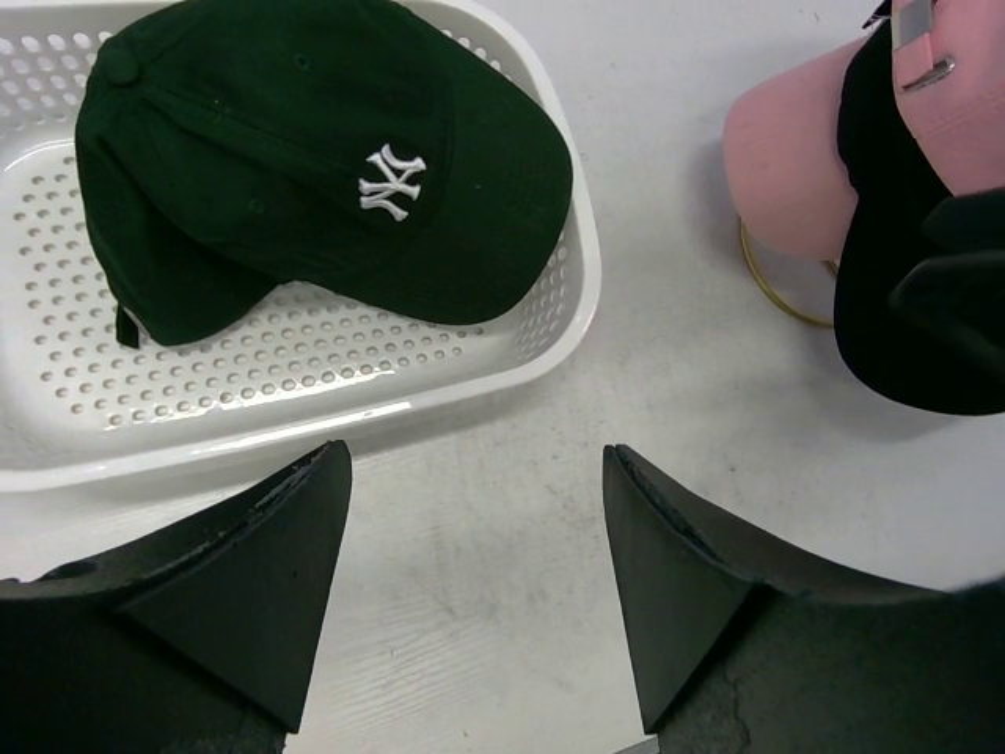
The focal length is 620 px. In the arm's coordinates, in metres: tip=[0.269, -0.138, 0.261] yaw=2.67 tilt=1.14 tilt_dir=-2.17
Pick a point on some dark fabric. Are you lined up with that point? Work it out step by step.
Dark fabric: at (891, 354)
Where the gripper would land if lowered straight down: (387, 500)
Offset right in the image ≈ 0.315 m
Offset up in the image ≈ 0.099 m
Image right, in the arm's axes = (cos(yaw), sin(yaw)) = (cos(2.67), sin(2.67)) = (-0.891, 0.454)
Image up, in the arm's axes = (-sin(yaw), cos(yaw)) = (-0.454, -0.891)
Move = offset right × image right + offset up × image up = 0.315 × (-0.891, 0.454) + 0.099 × (-0.454, -0.891) = (-0.326, 0.055) m
New position = tip + move = (0.269, -0.138) + (-0.326, 0.055) = (-0.057, -0.083) m
Distance to move = √((-0.326)² + 0.055²) = 0.331 m
Lined up (within 0.02 m)? 0.331 ≥ 0.02, so no
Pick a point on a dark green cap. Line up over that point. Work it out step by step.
Dark green cap: at (270, 142)
Where the gripper would land if lowered straight down: (387, 500)
Offset right in the image ≈ -0.071 m
Offset up in the image ≈ 0.146 m
Image right, in the arm's axes = (cos(yaw), sin(yaw)) = (cos(2.67), sin(2.67)) = (-0.891, 0.454)
Image up, in the arm's axes = (-sin(yaw), cos(yaw)) = (-0.454, -0.891)
Move = offset right × image right + offset up × image up = -0.071 × (-0.891, 0.454) + 0.146 × (-0.454, -0.891) = (-0.003, -0.162) m
New position = tip + move = (0.269, -0.138) + (-0.003, -0.162) = (0.266, -0.300) m
Distance to move = √((-0.003)² + (-0.162)²) = 0.162 m
Lined up before the move (within 0.02 m)? 0.162 ≥ 0.02, so no
